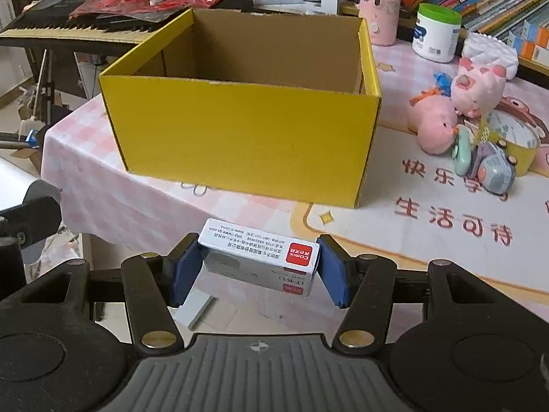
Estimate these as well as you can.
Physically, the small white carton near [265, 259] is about 4.7 cm in length.
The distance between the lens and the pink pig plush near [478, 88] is 38.0 cm.
